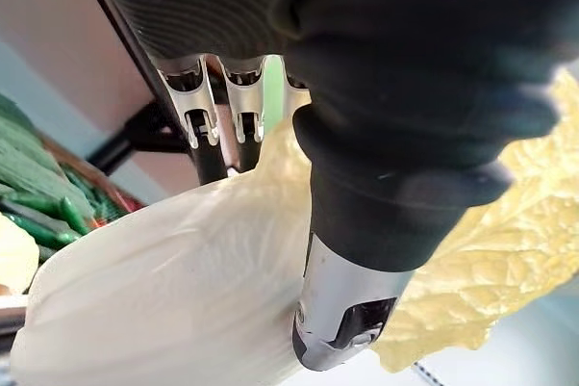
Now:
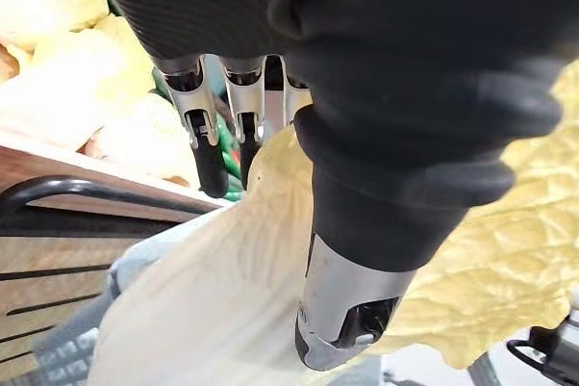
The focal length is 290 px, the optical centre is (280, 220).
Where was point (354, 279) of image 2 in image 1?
moved
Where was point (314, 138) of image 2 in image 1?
on the gripper
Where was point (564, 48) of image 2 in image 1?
on the gripper
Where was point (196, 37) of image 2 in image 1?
on the gripper
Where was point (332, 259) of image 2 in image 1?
moved
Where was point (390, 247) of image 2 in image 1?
on the gripper
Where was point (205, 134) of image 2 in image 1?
on the gripper
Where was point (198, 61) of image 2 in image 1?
on the gripper
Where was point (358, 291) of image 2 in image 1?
moved
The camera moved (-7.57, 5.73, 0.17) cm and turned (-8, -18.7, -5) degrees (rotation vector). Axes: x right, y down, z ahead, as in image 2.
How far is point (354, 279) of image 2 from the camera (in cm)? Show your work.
In image 1: it moved, so can't triangulate
Depth by eye: about 6.8 cm
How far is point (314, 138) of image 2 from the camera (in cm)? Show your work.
In image 1: it moves with the camera, so can't triangulate
Depth by eye: about 6.0 cm
